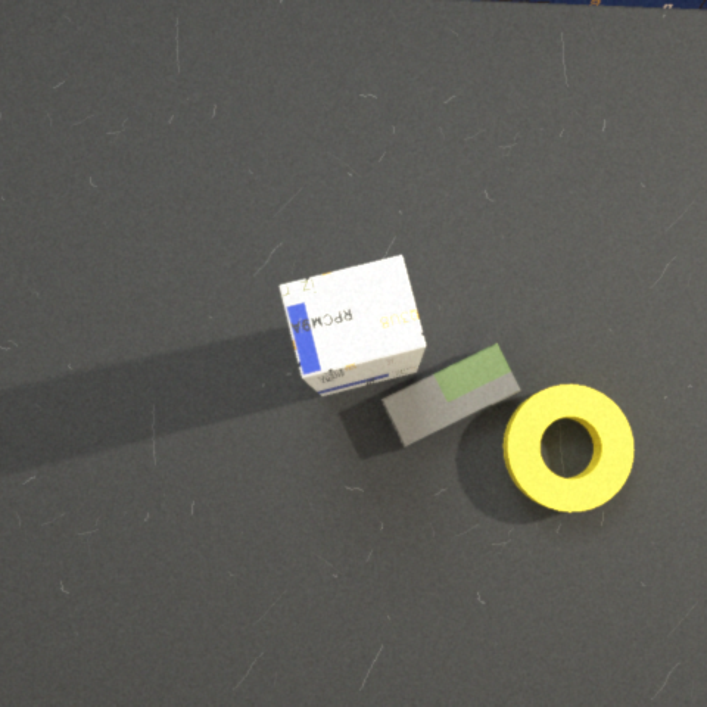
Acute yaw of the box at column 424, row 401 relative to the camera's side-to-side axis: 26 deg
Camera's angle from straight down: 7 deg
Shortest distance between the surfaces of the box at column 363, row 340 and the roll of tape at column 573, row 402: 0.055 metres
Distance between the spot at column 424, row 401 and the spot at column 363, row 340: 0.102 metres
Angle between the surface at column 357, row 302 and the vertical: 90 deg
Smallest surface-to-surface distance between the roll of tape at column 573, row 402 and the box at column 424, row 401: 0.006 metres
